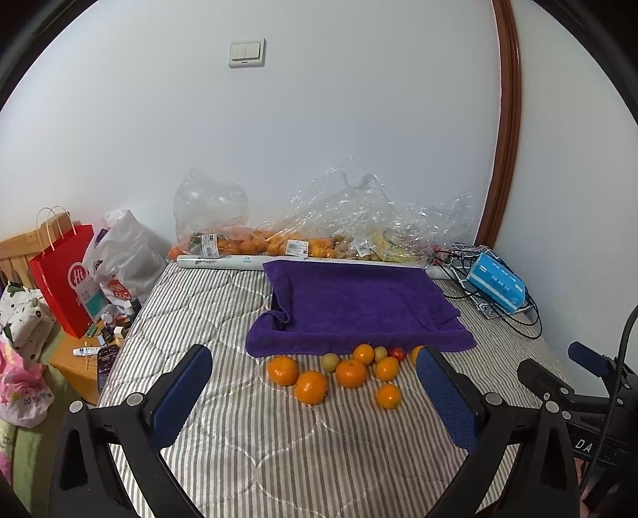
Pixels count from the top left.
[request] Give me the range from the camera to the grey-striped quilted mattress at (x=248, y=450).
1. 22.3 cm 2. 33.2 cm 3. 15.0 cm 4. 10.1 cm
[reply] 1
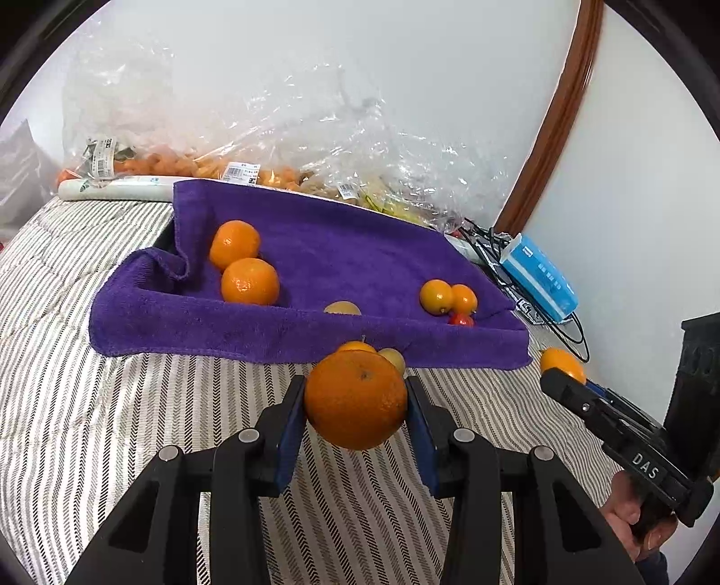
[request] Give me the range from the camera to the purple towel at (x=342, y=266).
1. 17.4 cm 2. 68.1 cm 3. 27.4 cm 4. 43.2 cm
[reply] 3
